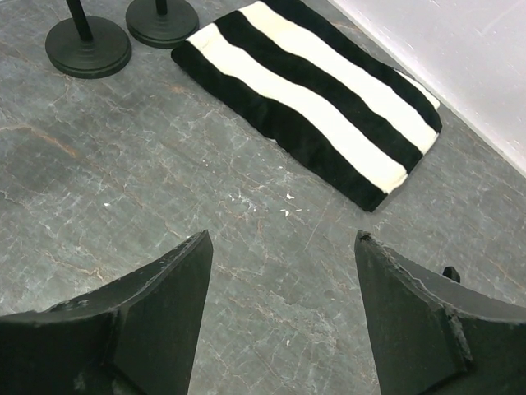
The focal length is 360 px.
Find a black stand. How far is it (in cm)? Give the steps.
Position in the image: (89, 44)
Endpoints: (54, 26), (122, 68)
Size in pixels = sqrt((122 - 54)^2 + (68 - 26)^2) = 80 px
Actual size ≈ 11.3 cm
Depth = focal length * actual size / size in pixels = 360 * 11.3 / 80 = 50.9 cm
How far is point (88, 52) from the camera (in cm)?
49.4
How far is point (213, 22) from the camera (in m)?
0.549
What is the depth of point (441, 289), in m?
0.087
